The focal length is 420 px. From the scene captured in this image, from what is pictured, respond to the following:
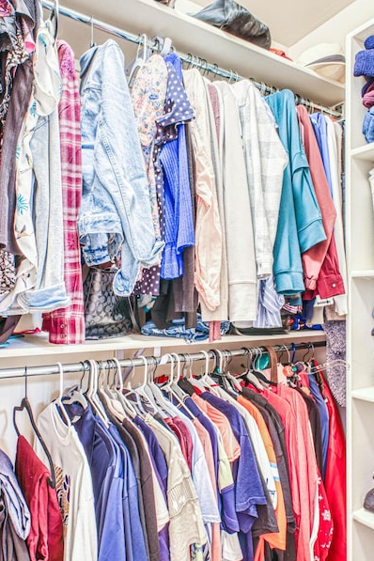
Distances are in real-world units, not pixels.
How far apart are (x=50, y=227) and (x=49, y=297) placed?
0.17 m

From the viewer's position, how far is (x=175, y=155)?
48.7 inches

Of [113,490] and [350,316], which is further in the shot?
[350,316]

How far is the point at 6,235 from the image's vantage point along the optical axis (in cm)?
92

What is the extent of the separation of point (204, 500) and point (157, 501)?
0.56 feet

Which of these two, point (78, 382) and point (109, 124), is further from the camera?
point (78, 382)

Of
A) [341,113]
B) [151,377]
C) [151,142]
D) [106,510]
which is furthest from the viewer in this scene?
[341,113]

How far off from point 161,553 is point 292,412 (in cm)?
63

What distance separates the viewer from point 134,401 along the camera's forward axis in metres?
1.34

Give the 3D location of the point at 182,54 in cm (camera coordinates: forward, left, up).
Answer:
(153, 2, 80)

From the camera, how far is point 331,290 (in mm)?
1461

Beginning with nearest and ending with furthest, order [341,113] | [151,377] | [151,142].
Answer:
[151,142] → [151,377] → [341,113]

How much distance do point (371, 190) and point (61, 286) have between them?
45.8 inches

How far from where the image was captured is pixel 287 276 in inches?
53.5

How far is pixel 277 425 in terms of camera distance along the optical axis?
1.36 meters

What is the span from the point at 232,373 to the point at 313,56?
138cm

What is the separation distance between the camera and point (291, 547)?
4.40 feet

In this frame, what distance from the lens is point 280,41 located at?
2.31 metres

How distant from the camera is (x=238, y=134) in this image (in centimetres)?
137

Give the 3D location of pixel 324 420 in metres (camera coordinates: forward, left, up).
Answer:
(1.58, -0.52, -0.53)

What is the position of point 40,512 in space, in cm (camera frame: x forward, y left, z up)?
(109, 40, -63)

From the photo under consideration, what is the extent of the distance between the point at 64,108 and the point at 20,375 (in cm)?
75

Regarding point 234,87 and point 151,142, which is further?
point 234,87
